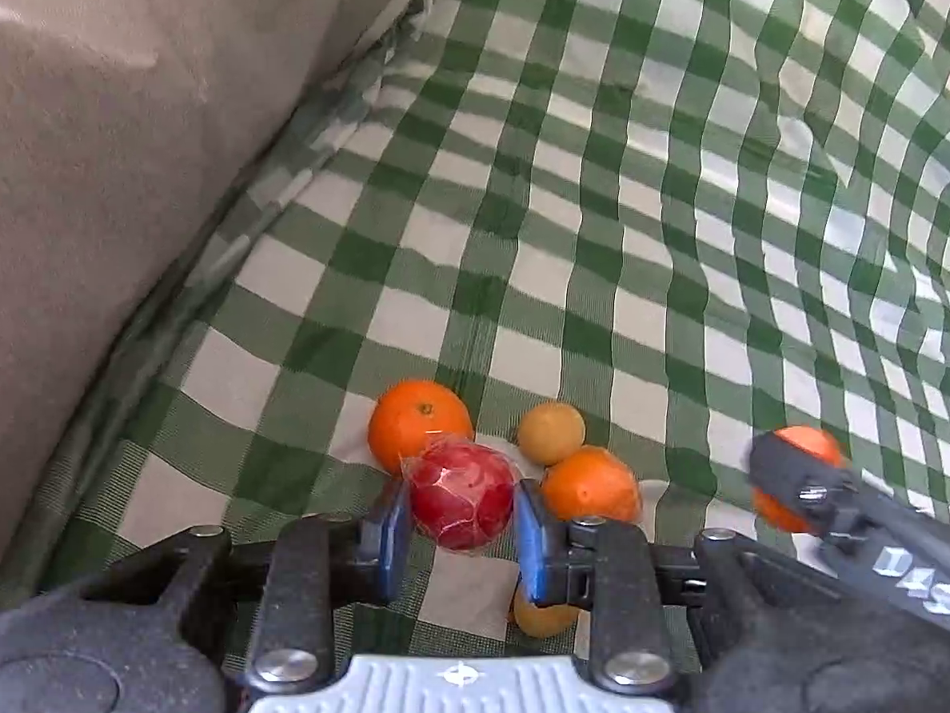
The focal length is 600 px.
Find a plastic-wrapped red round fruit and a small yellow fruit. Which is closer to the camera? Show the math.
Plastic-wrapped red round fruit: pixel (461, 481), depth ≈ 14.5 cm
Small yellow fruit: pixel (550, 434), depth ≈ 23.0 cm
Compare the depths: 14.5 < 23.0
Answer: plastic-wrapped red round fruit
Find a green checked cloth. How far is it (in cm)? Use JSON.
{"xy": [736, 127], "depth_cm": 40.7}
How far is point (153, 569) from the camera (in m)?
0.080
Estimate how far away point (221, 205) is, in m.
0.245
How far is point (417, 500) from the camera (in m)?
0.145
